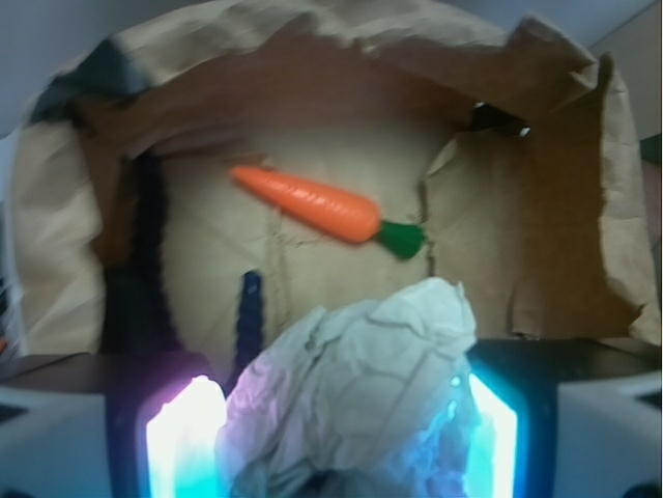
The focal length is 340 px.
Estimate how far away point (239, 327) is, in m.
0.219
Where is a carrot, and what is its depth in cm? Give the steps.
Position in the image: (363, 223)
Endpoints: (234, 178), (423, 241)
Size in pixels = √((423 − 234)² + (241 − 178)²) = 199 px
Real size ≈ 13.1 cm
Depth = focal length × real size / size in pixels = 340 × 13.1 / 199 = 22.4 cm
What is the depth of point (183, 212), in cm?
22.8
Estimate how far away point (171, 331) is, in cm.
21.7
